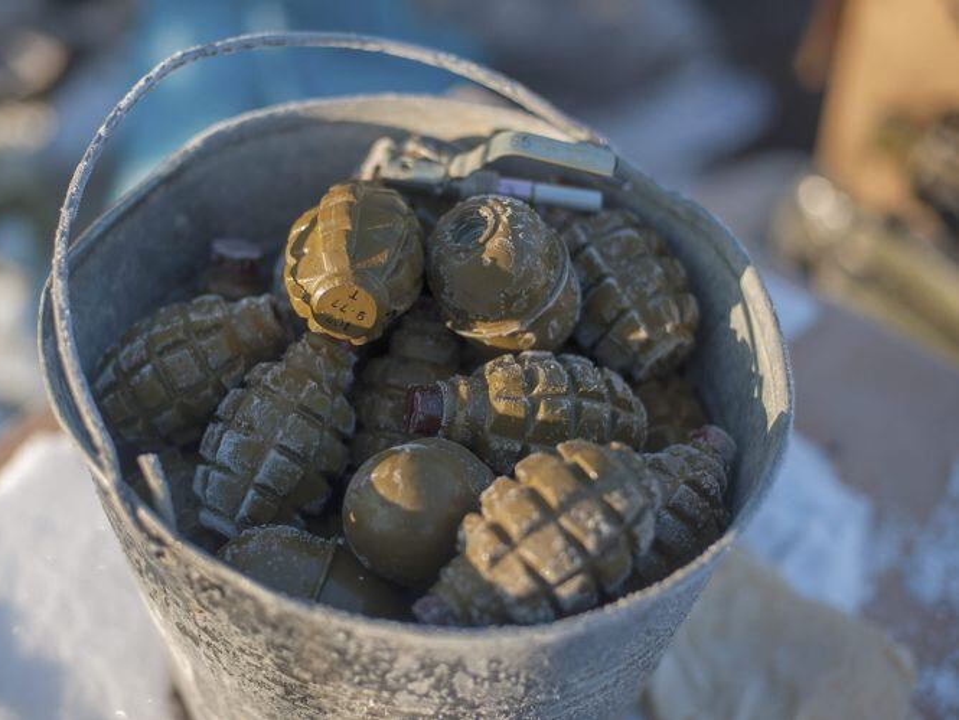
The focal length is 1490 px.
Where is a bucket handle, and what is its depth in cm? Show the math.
Pixel: (231, 49)
Edge pixels: (49, 292), (430, 49)
Size in the image = sqrt((430 - 49)^2 + (292 - 49)^2) = 452 px
Physical size ≈ 16.5 cm
Distance = focal length * physical size / size in the image = 1490 * 16.5 / 452 = 54.4 cm
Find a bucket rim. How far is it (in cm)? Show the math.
Pixel: (374, 624)
Edge pixels: (39, 318), (760, 502)
Size in the image = sqrt((760 - 39)^2 + (502 - 318)^2) = 744 px
Physical size ≈ 23.9 cm
Distance = focal length * physical size / size in the image = 1490 * 23.9 / 744 = 47.9 cm
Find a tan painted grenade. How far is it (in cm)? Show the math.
Pixel: (548, 540)
Edge pixels: (421, 621), (649, 471)
Size in the image = sqrt((649 - 421)^2 + (621 - 471)^2) = 273 px
Physical size ≈ 9.1 cm
Distance = focal length * physical size / size in the image = 1490 * 9.1 / 273 = 49.7 cm
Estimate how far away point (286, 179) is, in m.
0.667
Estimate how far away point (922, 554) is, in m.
0.767
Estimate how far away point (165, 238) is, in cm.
64.6
